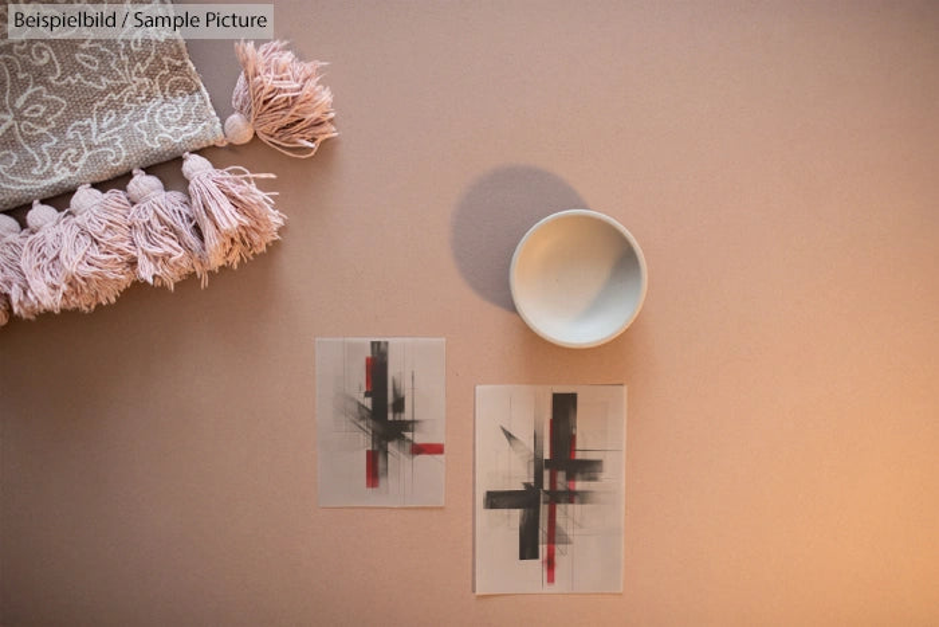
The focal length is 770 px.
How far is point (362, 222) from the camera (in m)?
0.563
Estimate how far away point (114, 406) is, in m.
0.571
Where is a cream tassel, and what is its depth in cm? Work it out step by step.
Position in the image: (101, 250)
Edges: (93, 309), (105, 194)
Size in pixels = sqrt((105 - 93)^2 + (309 - 194)^2) = 116 px
True size ≈ 8.0 cm
Depth = focal length * true size / size in pixels = 770 * 8.0 / 116 = 53.1 cm
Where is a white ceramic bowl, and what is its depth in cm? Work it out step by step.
Position in the image: (578, 278)
Edges: (562, 211), (594, 345)
Size in pixels = sqrt((594 - 562)^2 + (345 - 211)^2) = 138 px
True size ≈ 9.9 cm
Depth = focal length * true size / size in pixels = 770 * 9.9 / 138 = 55.2 cm
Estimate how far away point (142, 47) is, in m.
0.539
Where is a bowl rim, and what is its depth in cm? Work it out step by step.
Position in the image: (631, 245)
Edges: (513, 301), (643, 254)
Size in pixels = sqrt((643 - 513)^2 + (301 - 254)^2) = 138 px
True size ≈ 9.6 cm
Depth = focal length * true size / size in pixels = 770 * 9.6 / 138 = 53.6 cm
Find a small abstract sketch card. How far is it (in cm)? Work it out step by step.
Position in the image: (550, 488)
Edges: (545, 592), (556, 386)
Size in pixels = sqrt((556 - 545)^2 + (592 - 386)^2) = 206 px
True size ≈ 15.6 cm
Depth = focal length * true size / size in pixels = 770 * 15.6 / 206 = 58.3 cm
